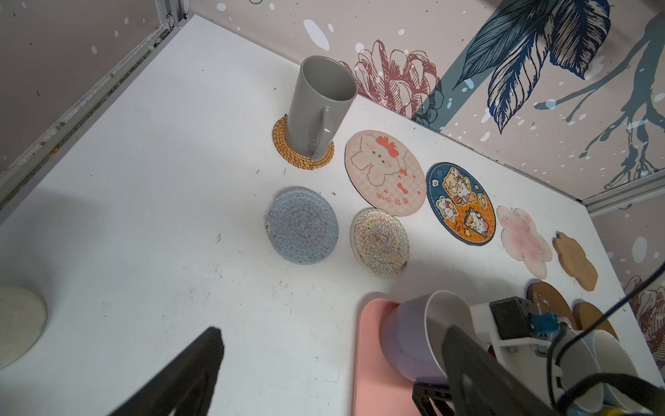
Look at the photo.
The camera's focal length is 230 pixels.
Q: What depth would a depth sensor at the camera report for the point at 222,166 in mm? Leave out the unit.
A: 330
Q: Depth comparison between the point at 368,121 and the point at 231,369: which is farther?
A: point at 368,121
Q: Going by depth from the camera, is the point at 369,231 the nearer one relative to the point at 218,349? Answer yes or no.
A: No.
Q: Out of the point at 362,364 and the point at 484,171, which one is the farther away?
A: point at 484,171
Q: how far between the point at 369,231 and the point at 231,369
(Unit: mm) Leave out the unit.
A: 240
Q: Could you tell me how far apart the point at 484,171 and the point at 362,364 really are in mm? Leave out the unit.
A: 517
